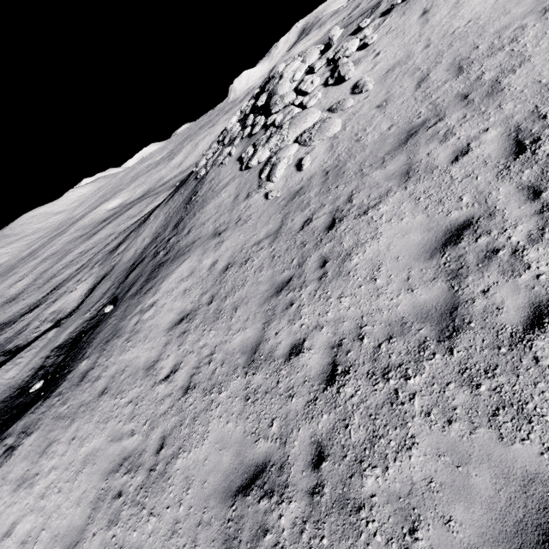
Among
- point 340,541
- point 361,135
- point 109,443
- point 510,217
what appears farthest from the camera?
point 361,135

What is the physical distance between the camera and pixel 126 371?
9312mm

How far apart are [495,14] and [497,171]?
6.81 metres

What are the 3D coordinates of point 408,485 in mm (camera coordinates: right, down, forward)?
(1759, 2760, 3598)

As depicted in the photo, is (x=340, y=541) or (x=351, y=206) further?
(x=351, y=206)

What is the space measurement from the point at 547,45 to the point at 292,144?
7762mm

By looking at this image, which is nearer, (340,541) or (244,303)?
(340,541)

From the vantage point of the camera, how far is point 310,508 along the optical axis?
4.06m

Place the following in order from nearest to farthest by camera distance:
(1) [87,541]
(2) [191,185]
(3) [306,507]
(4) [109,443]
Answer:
(3) [306,507]
(1) [87,541]
(4) [109,443]
(2) [191,185]

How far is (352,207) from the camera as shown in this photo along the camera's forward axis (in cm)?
759

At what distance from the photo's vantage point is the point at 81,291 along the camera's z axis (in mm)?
25281

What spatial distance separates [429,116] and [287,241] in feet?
17.6

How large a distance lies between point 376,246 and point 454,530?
4.76 meters

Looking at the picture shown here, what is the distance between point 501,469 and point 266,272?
6.27m

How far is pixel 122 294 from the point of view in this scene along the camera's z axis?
49.9 ft

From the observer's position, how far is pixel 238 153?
16266 millimetres

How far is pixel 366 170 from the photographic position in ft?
26.8

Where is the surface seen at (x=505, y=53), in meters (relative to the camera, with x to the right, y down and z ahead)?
(6.17, -5.89, 7.32)

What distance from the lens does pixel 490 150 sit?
5.94m

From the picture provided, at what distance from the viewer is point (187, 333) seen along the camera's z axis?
880 cm

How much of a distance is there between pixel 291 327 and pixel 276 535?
355cm

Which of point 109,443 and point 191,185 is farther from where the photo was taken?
point 191,185

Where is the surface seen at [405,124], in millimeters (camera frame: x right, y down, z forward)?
(3965, -4537, 8320)
